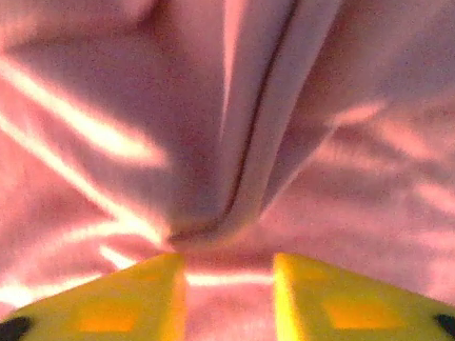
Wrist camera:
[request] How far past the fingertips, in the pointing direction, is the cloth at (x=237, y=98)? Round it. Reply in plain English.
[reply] I'd say 1 centimetre.
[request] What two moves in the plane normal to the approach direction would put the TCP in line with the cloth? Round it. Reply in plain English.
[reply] Approximately 0 centimetres right and 4 centimetres up.
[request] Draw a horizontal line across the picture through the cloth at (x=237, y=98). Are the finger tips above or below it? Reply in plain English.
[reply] The finger tips appear below the cloth at (x=237, y=98) in the picture.
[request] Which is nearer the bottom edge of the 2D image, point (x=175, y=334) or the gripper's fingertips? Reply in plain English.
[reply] Point (x=175, y=334) is closer to the bottom edge than the gripper's fingertips.
